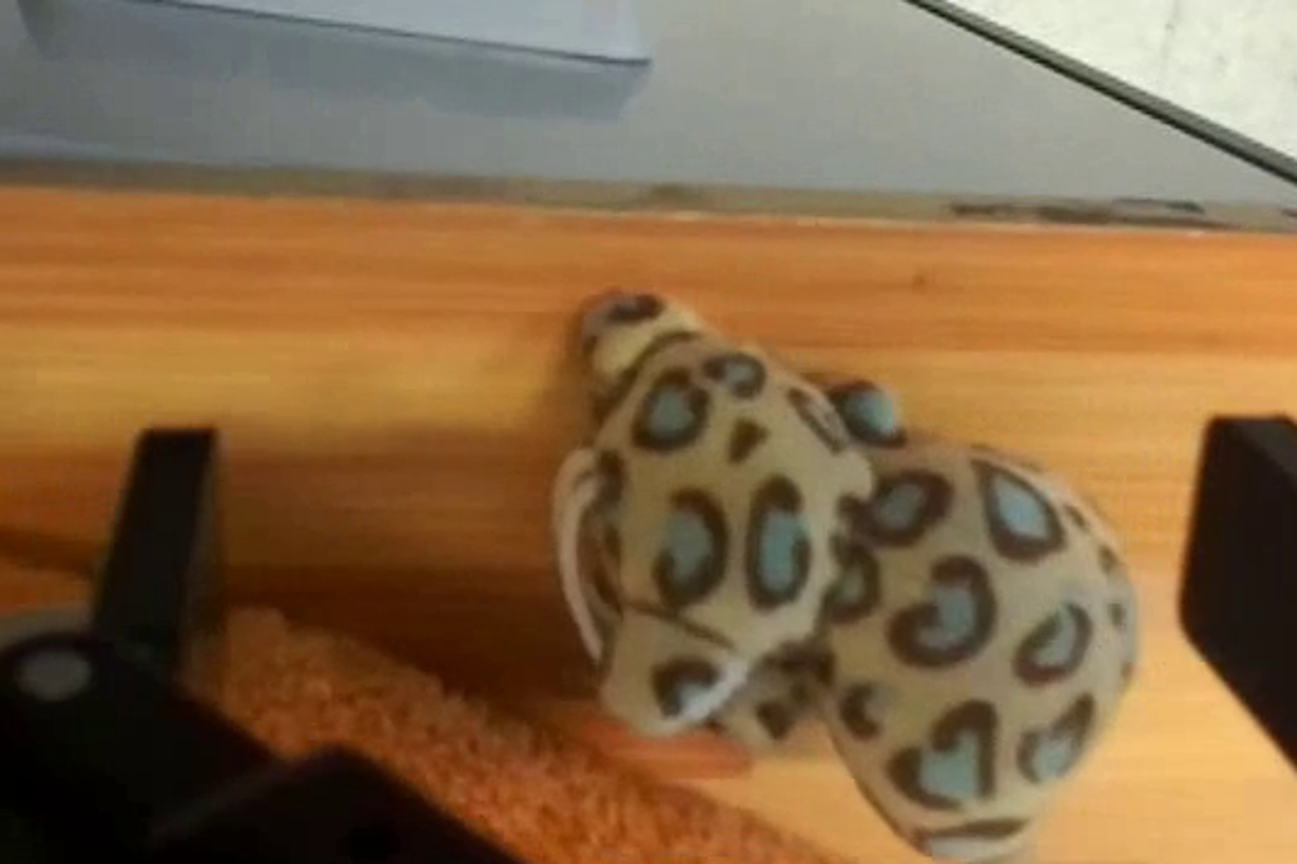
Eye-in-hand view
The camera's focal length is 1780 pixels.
Q: For a 4 in opening, is the lumpy spotted tan plushy narrow enough?
A: Yes.
